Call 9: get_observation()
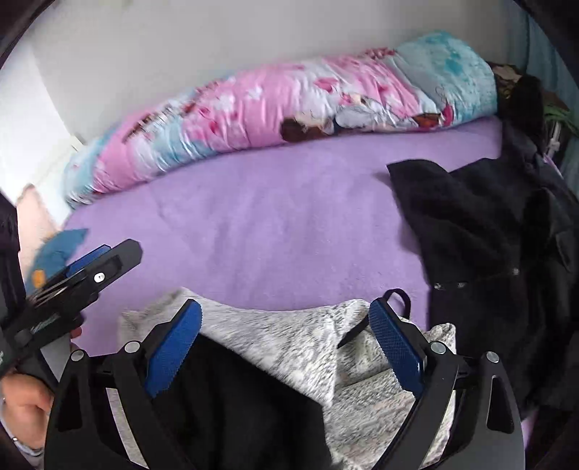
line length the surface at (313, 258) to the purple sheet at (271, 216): 130 millimetres
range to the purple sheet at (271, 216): 433 millimetres
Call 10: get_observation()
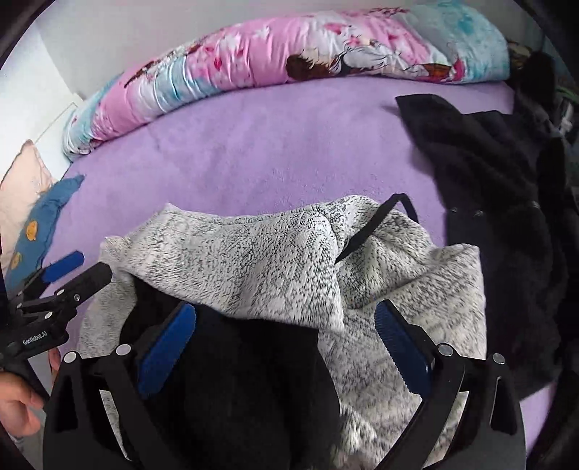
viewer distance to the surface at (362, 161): 296 millimetres
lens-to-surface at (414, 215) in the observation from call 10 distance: 228 millimetres
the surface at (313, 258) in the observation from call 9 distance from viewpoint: 355 millimetres
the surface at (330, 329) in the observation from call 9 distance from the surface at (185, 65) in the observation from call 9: 1019 millimetres
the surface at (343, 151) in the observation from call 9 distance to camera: 506 millimetres
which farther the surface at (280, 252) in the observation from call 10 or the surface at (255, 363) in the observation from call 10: the surface at (280, 252) in the observation from call 10
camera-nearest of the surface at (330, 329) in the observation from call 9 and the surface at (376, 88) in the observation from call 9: the surface at (330, 329) in the observation from call 9
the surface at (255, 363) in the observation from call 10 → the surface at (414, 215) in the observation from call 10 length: 225 millimetres
